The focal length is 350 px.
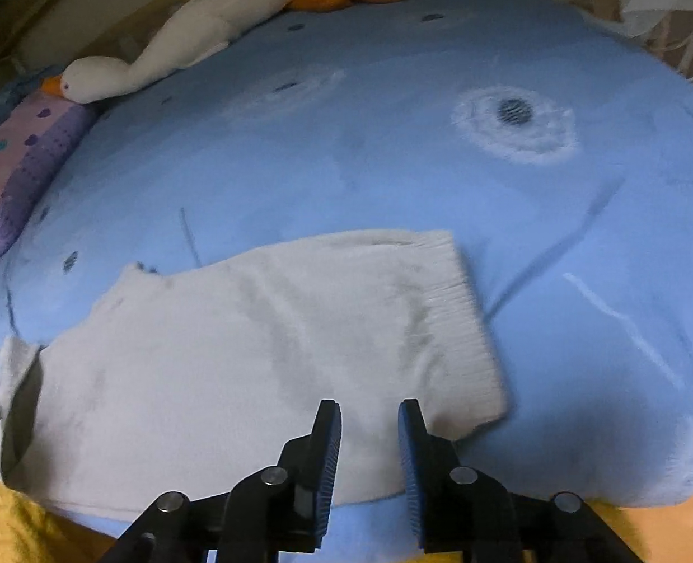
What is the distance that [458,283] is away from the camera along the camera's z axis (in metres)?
0.19

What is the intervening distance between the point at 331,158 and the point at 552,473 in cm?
31.2

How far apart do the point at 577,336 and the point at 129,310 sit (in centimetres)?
35.6

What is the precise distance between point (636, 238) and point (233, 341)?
317 mm

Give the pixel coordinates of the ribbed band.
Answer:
(462,327)

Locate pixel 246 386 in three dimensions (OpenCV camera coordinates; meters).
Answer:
(-0.065, 0.066, 0.206)

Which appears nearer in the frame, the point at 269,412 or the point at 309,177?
the point at 269,412

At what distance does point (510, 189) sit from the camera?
25.2 cm

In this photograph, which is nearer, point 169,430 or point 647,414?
point 647,414

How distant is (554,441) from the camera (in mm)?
147

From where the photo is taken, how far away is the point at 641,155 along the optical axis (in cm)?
23.4

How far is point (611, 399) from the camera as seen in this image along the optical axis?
14.8cm

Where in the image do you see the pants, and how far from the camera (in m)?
(236, 350), 0.223 m

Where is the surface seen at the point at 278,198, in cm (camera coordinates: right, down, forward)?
(-6.3, -7.7, 30.7)

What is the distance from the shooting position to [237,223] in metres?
0.30

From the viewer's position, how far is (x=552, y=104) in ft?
0.97

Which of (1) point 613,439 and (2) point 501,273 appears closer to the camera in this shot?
(1) point 613,439

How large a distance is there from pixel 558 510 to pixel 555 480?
4.55 inches

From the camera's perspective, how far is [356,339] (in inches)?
8.09
